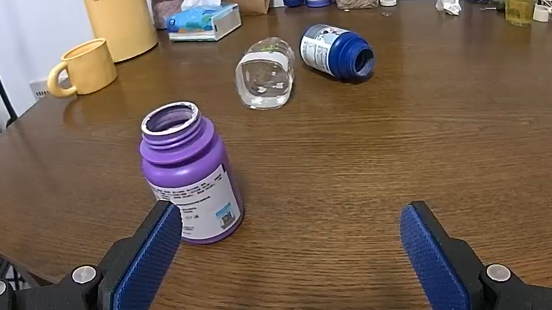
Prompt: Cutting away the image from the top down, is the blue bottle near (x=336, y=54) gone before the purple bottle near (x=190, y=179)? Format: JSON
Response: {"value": "yes"}

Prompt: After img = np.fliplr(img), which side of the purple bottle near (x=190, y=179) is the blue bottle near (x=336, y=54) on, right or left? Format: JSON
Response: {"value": "left"}

